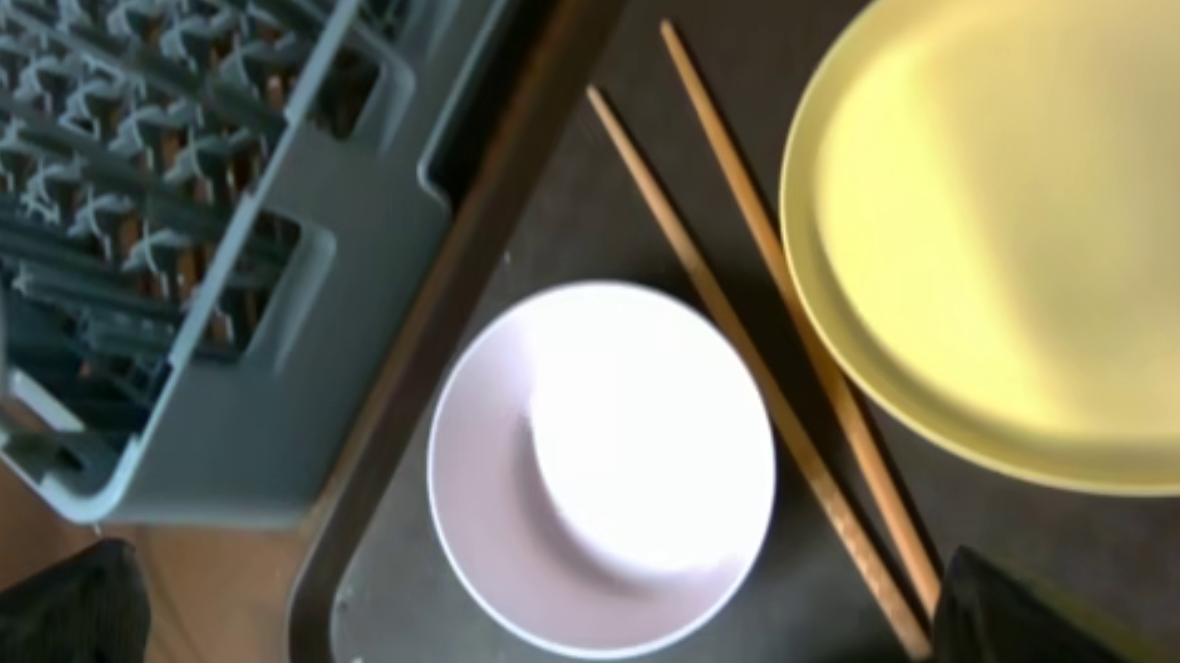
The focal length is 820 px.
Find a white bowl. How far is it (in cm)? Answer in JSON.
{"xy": [601, 460], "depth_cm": 31.1}
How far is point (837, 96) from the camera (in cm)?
28.9
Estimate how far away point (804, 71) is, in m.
0.307
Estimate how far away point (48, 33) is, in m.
0.478
